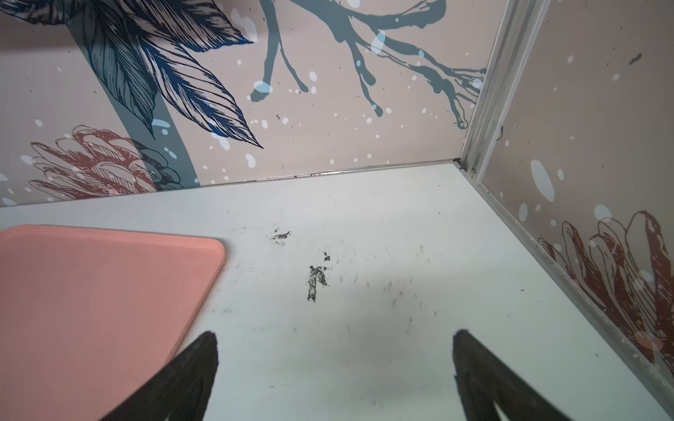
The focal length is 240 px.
How far sideways must you move the gripper to be aligned with the salmon-pink tray at (x=104, y=294) in inches? Leave out the unit. Use signs: + is right. -11.1
How far forward is the salmon-pink tray at (x=104, y=294), measured from the fingertips along where the gripper points in inches? Leave out the unit. 6.1
